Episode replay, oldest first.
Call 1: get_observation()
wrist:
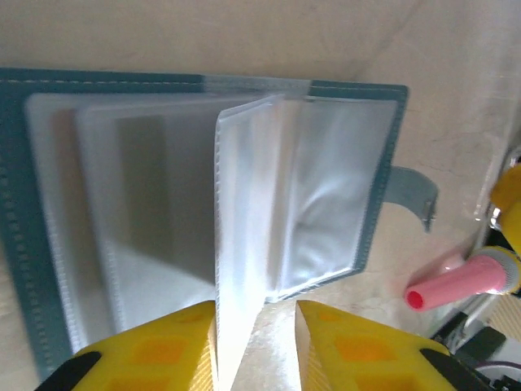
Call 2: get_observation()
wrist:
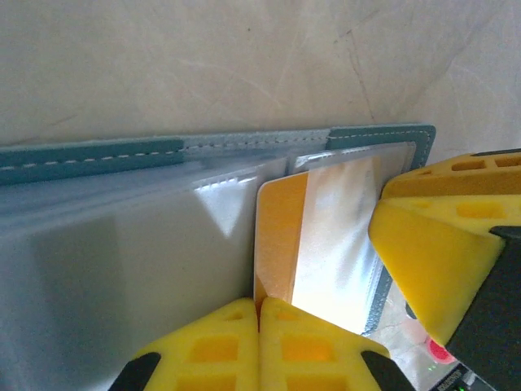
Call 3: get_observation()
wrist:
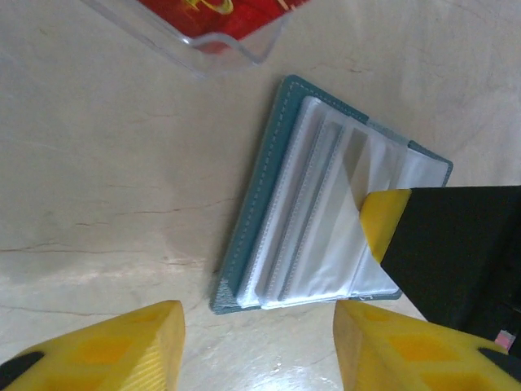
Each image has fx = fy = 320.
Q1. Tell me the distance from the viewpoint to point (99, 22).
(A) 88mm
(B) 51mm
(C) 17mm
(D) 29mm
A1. (A) 88mm

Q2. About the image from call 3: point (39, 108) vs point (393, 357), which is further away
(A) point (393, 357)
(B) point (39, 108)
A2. (B) point (39, 108)

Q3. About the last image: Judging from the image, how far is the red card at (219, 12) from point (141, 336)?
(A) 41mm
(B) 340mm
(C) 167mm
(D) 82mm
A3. (D) 82mm

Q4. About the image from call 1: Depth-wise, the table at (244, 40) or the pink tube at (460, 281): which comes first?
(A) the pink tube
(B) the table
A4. (B) the table

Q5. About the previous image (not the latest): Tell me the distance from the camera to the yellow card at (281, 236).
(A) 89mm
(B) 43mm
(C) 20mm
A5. (A) 89mm

